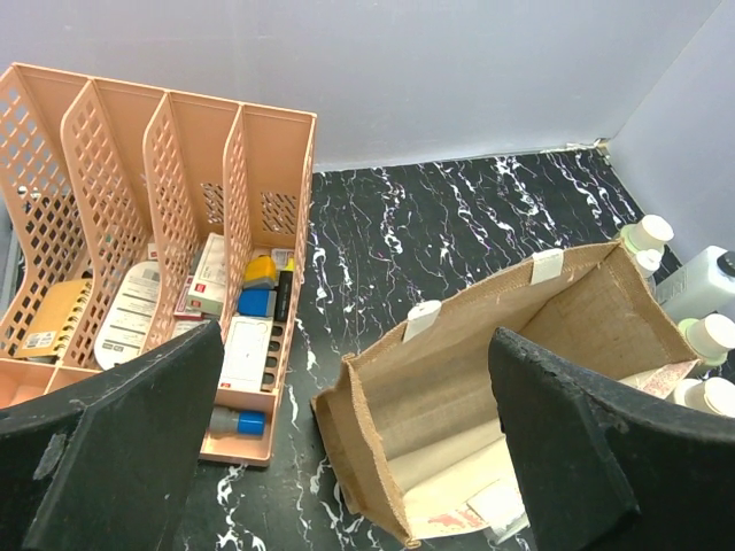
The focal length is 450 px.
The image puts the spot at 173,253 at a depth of 22.5 inches.
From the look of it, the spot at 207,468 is 21.0 inches from the camera.
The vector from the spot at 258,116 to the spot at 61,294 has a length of 13.2 inches.
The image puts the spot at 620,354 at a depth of 19.6 inches.
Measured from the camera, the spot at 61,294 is 22.0 inches away.
